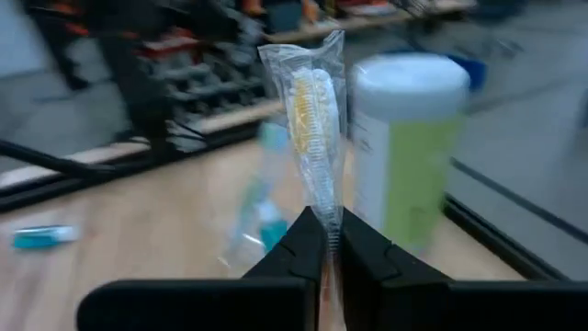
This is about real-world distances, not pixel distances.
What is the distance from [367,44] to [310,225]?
3951 millimetres

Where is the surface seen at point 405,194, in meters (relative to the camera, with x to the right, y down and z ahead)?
(0.114, 0.028, 0.310)

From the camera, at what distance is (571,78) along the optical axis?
2.724 metres

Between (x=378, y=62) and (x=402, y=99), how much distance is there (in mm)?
87

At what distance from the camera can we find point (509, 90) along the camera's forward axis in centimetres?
270.3

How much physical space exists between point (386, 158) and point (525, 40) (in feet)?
14.961

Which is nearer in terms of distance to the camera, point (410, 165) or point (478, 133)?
point (410, 165)

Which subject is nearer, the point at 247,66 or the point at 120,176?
the point at 120,176

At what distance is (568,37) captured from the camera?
11.439 feet

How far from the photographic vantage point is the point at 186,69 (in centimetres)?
201.9

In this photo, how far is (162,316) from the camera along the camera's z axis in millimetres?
36

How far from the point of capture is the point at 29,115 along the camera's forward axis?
3284mm

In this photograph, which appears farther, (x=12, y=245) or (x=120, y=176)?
(x=120, y=176)

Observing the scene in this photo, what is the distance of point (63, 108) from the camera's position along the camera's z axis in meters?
3.347

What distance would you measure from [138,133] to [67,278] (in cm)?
27.8

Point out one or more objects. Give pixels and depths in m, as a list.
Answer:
- wrapped toothbrush [312, 101]: 0.102 m
- green label [410, 151]: 0.280 m

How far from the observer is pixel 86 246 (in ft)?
1.456

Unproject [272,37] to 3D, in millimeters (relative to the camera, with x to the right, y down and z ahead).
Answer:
(-162, -896, 2046)
